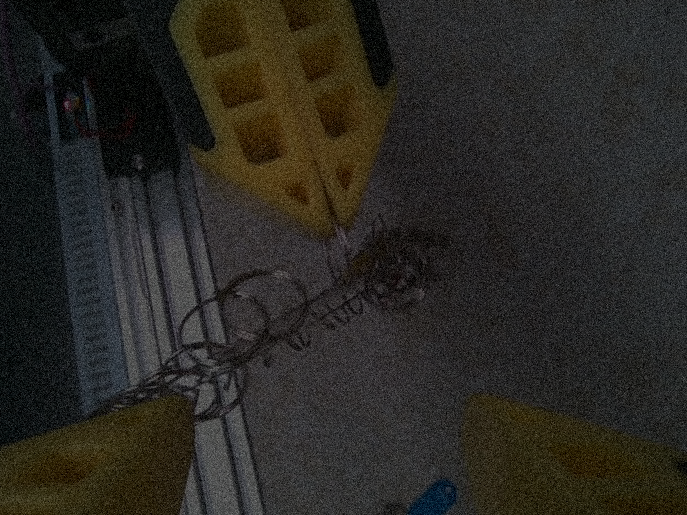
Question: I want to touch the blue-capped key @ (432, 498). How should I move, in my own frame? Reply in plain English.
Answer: The hand-frame displacement from the fingertips to the blue-capped key @ (432, 498) is 9.0 cm right, 27.6 cm down and 17.2 cm forward.

